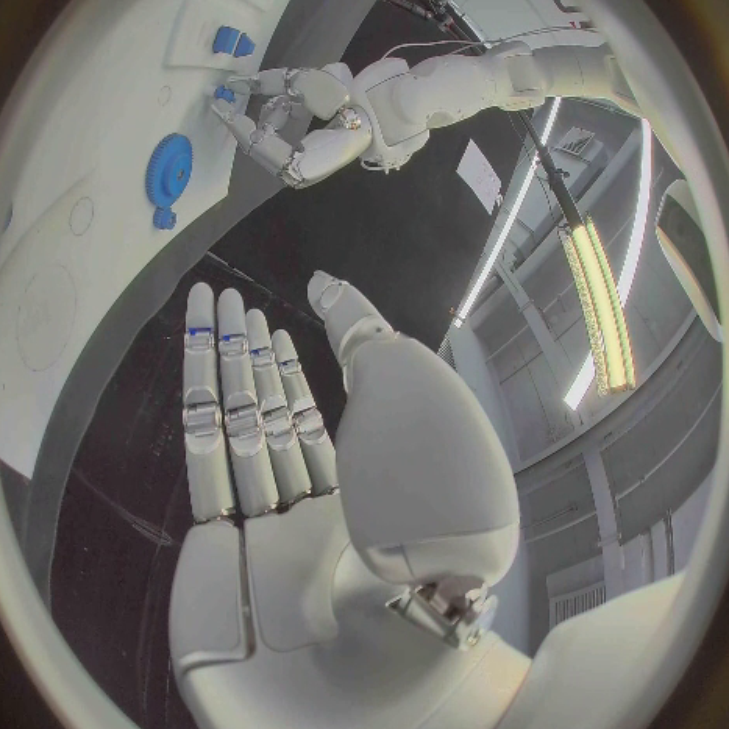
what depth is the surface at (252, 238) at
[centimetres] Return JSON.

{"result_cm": 70.3}

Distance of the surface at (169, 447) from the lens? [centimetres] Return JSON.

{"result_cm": 46.8}

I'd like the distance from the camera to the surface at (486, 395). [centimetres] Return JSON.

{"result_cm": 222.8}

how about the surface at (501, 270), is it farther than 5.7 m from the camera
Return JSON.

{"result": false}

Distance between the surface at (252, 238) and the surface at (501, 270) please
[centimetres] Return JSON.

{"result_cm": 281.1}

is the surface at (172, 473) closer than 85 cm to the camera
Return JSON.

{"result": true}

